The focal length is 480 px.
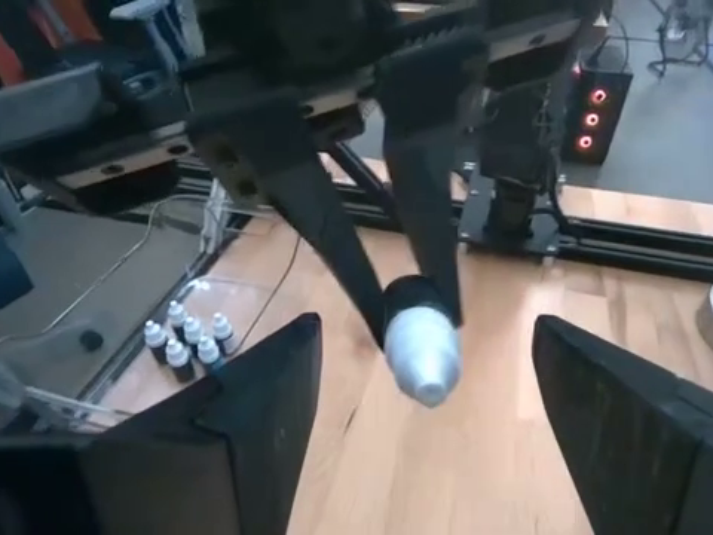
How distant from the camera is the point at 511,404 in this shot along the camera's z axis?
439mm

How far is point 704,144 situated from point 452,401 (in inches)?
118.85

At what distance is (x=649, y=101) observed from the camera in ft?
10.231

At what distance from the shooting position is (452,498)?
0.376m

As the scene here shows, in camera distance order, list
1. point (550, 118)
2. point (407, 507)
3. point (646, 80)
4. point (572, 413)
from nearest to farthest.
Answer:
point (572, 413) → point (407, 507) → point (550, 118) → point (646, 80)

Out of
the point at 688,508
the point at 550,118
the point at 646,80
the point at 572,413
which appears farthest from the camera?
the point at 646,80

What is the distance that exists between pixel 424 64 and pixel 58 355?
51.3 cm

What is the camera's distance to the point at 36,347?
518 mm

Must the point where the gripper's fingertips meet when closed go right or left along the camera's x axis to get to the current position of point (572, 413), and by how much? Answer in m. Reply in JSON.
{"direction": "right", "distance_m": 0.026}

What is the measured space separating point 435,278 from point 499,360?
37.3 centimetres

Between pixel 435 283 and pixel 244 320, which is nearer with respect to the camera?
pixel 435 283

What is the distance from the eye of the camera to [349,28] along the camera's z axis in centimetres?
14.0

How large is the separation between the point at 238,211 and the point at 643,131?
115.43 inches

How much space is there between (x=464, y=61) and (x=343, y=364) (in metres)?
0.384

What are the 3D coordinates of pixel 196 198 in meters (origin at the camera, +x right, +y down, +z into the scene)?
(-0.228, -0.099, 0.704)

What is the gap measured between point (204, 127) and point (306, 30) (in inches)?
1.62

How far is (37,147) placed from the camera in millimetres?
131

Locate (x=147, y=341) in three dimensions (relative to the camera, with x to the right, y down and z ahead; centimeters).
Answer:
(-19.7, 7.0, 46.9)

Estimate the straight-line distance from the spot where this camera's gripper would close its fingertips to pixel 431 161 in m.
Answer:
0.058

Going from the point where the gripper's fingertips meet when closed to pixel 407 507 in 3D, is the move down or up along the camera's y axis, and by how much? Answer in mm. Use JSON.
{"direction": "down", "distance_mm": 168}

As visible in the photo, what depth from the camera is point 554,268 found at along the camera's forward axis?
58.4cm

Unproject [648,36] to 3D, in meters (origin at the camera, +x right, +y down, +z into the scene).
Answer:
(2.279, -1.804, 3.591)

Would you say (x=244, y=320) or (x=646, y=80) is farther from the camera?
(x=646, y=80)

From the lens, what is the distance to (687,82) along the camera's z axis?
133.69 inches

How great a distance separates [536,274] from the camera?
1.896ft

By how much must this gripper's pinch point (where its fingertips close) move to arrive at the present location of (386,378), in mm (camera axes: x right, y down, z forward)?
(13, 90, 361)
